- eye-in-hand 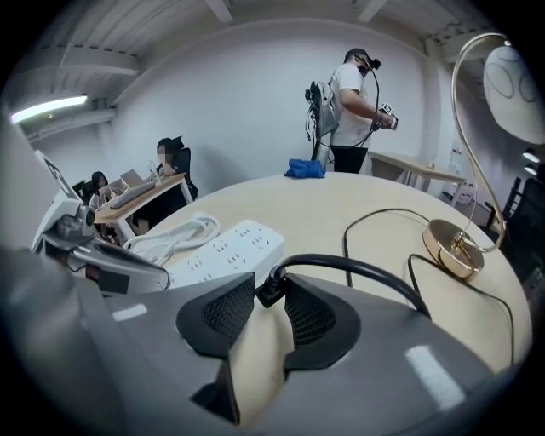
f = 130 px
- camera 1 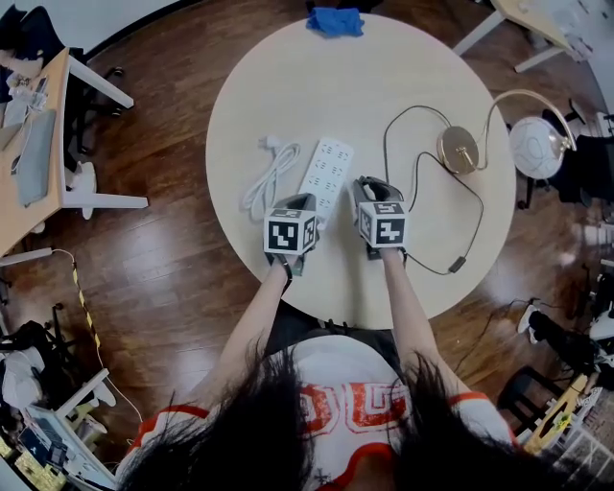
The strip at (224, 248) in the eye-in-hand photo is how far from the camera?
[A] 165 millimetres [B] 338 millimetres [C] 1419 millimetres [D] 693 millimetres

[A] 165 millimetres

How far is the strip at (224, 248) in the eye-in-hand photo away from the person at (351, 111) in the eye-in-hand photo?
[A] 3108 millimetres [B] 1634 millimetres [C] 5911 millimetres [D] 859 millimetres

[D] 859 millimetres

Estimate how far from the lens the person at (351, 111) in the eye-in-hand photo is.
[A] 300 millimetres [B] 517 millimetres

[B] 517 millimetres

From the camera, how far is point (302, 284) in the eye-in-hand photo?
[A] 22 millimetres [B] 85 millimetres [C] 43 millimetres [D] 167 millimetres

[B] 85 millimetres

